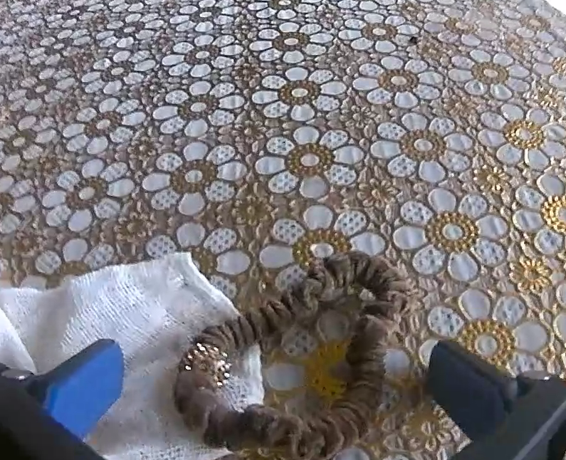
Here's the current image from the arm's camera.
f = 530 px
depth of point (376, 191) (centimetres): 19.9
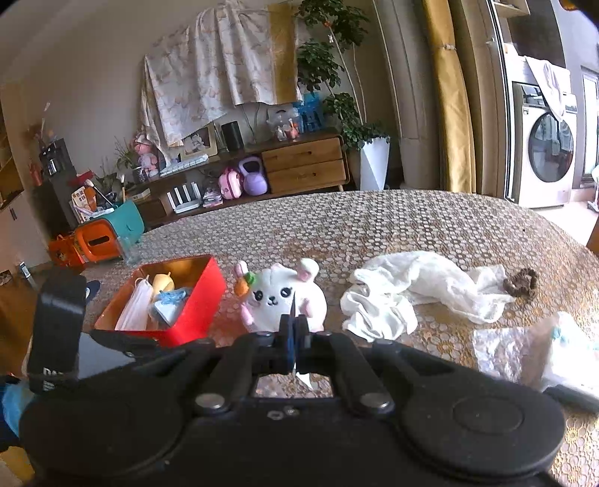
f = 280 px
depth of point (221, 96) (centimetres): 168.0
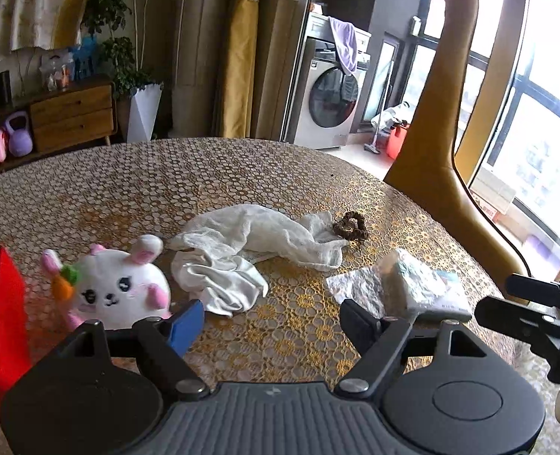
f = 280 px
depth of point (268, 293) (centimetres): 31.7
